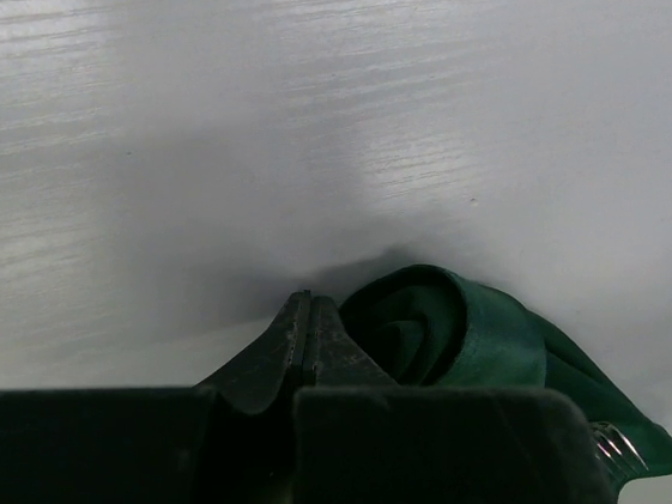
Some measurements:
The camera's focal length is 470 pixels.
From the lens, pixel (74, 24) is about 9.6 cm away.
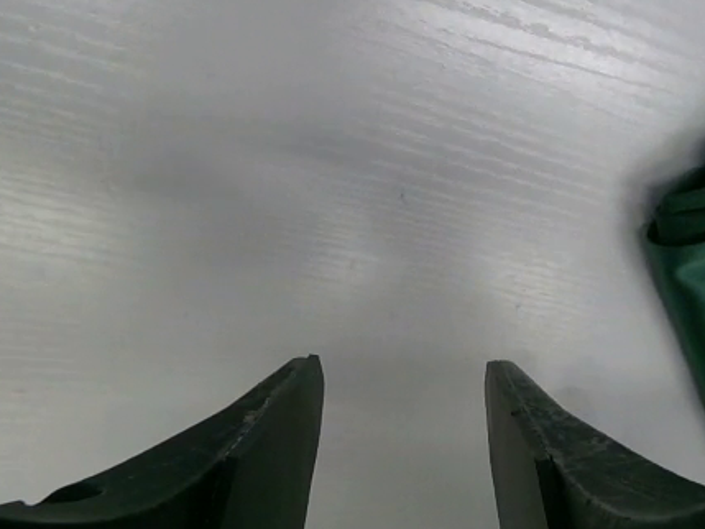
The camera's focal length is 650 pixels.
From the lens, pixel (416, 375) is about 23.5 cm away.
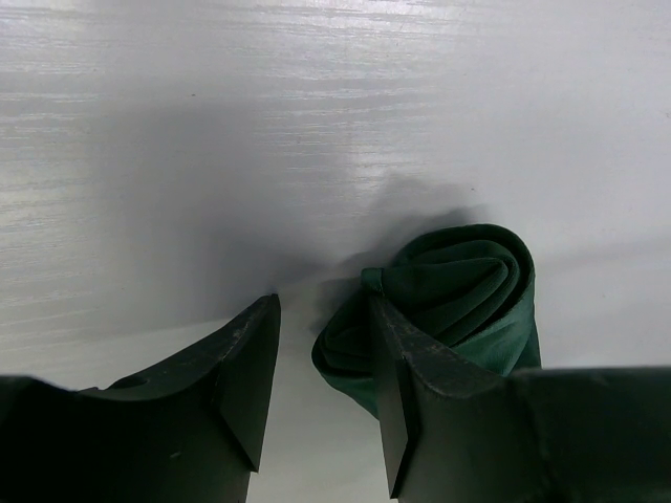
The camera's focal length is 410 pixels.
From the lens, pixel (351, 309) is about 15.6 cm away.
